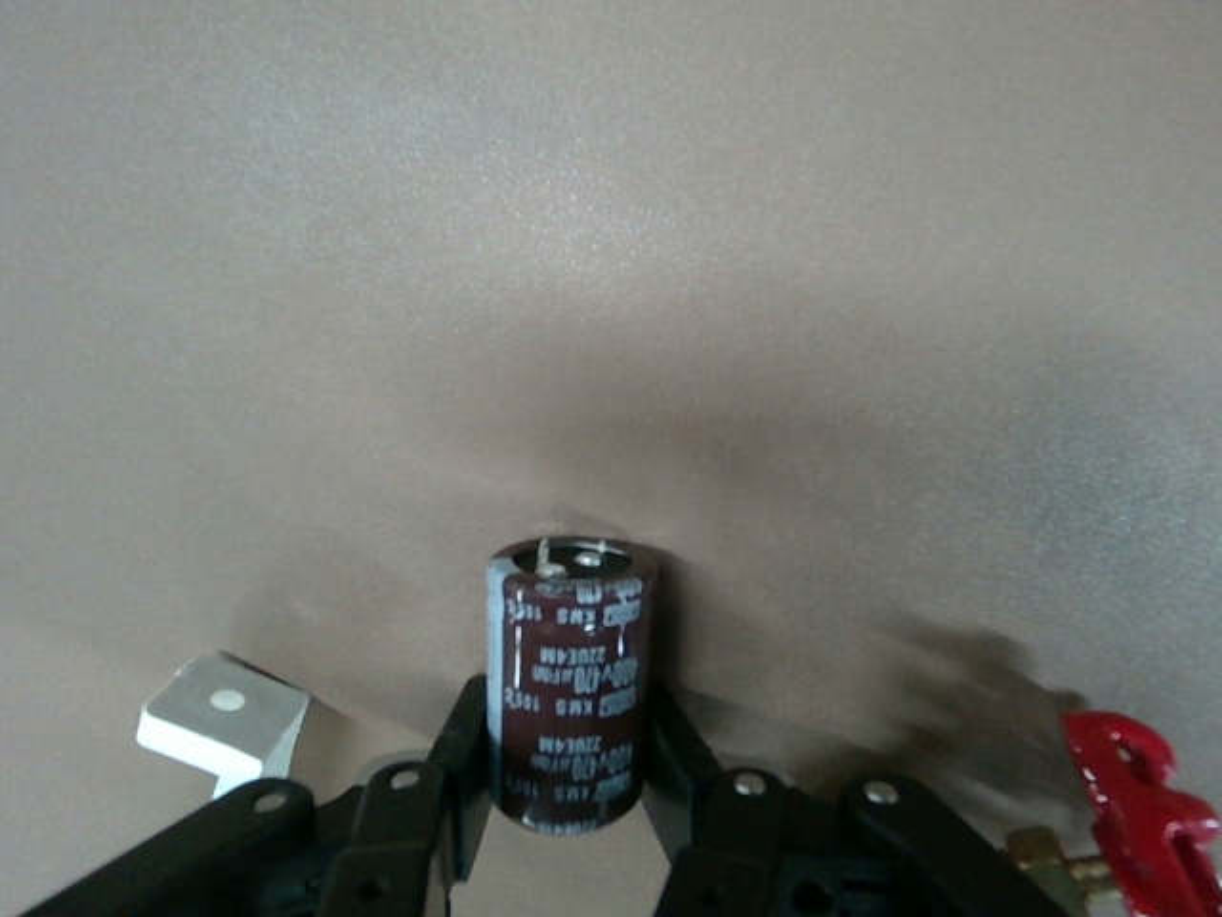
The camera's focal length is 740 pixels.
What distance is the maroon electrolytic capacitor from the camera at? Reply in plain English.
The range from the camera to the maroon electrolytic capacitor is 12.4 cm.

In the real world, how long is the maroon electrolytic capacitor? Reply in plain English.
The overall length of the maroon electrolytic capacitor works out to 5.2 cm.

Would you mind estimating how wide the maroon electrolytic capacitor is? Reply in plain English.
Measured across, the maroon electrolytic capacitor comes to 2.8 cm.

